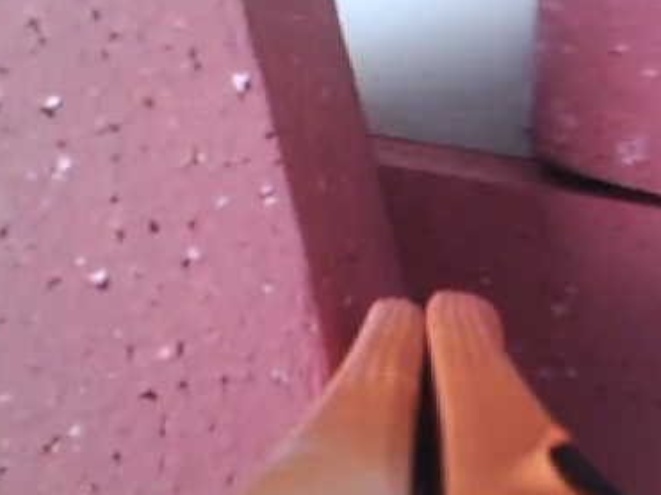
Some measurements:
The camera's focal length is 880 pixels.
Query: Sideways, where's the brick @ (x=118, y=287) compared to the fingertips, in inches?
Result: 1.7 inches left.
Query: At what distance from the camera does the brick @ (x=118, y=287) appear, in inches?
Result: Approx. 4.8 inches.
